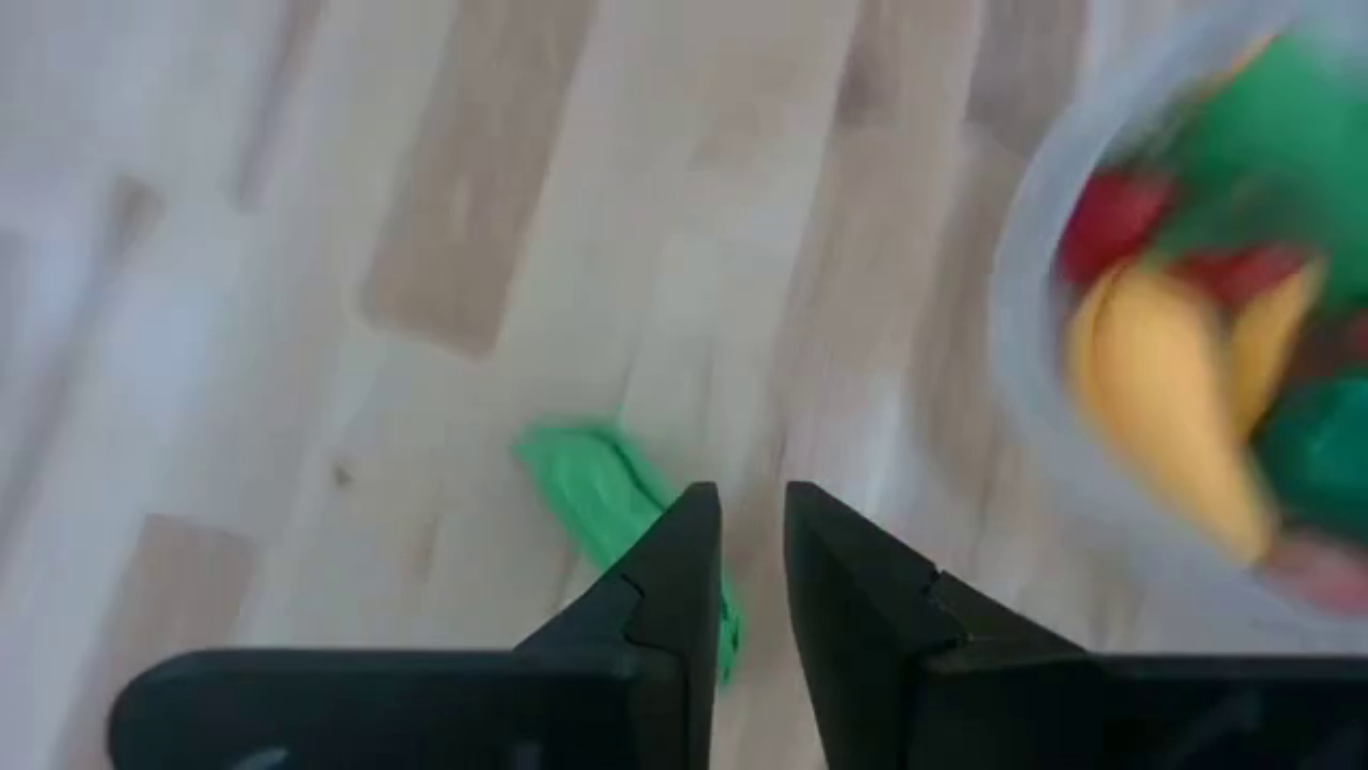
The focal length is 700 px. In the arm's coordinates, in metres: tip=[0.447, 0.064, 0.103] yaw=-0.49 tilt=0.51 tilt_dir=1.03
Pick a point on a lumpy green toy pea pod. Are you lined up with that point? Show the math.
Lumpy green toy pea pod: at (1313, 430)
Going straight down, the gripper lands at: (710, 502)
Gap right in the picture ≈ 0.157 m
Gap up in the picture ≈ 0.019 m
Picture right, in the arm's axes = (cos(yaw), sin(yaw)) = (cos(-0.49), sin(-0.49)) = (0.882, -0.471)
Picture up, in the arm's axes = (-sin(yaw), cos(yaw)) = (0.471, 0.882)
Move = gap right · picture right + gap up · picture up = 0.157 · (0.882, -0.471) + 0.019 · (0.471, 0.882) = (0.147, -0.057) m
Goal = tip + move = (0.447, 0.064) + (0.147, -0.057) = (0.594, 0.007) m
Distance to move = √(0.147² + (-0.057)²) = 0.158 m
Lined up (within 0.02 m)? 0.158 ≥ 0.02, so no
